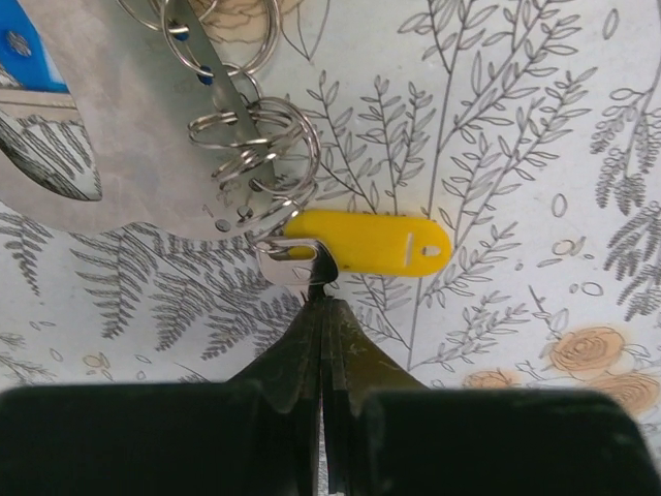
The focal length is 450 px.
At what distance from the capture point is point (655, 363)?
0.170m

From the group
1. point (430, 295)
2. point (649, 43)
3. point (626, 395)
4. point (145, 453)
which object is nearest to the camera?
point (145, 453)

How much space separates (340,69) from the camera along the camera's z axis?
0.103 meters

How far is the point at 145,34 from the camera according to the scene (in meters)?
0.094

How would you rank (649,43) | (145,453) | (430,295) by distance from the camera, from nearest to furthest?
(145,453) < (649,43) < (430,295)

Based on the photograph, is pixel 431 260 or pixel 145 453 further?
pixel 431 260

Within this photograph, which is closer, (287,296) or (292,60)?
(292,60)

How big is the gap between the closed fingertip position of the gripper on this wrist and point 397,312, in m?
0.025

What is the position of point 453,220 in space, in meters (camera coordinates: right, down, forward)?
(0.036, -0.008, 0.129)

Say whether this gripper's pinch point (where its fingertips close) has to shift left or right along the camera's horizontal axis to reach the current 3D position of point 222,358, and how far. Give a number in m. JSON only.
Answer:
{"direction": "left", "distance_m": 0.042}

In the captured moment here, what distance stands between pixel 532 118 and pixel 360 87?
4.3 cm

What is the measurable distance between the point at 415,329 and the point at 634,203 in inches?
3.10

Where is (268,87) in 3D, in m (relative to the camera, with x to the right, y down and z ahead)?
(-0.015, -0.038, 0.106)

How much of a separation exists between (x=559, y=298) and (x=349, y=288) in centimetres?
7.1

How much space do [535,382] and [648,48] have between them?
13.1 cm

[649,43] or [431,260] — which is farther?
[431,260]

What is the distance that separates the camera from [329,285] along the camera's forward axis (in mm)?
147

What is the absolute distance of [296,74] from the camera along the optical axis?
0.104m

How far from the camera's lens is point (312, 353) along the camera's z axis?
93 millimetres

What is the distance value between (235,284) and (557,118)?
4.17 inches

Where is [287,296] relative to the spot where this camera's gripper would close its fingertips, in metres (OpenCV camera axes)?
(-0.014, -0.004, 0.002)

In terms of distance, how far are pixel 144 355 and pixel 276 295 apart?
6.6cm

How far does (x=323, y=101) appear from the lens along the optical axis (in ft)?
0.353

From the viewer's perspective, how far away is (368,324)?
0.524 ft

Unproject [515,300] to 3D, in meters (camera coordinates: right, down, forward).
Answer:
(0.063, 0.018, 0.149)

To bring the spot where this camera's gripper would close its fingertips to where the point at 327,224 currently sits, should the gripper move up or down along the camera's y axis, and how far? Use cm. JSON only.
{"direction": "up", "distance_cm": 2.7}

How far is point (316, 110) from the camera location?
0.358 feet
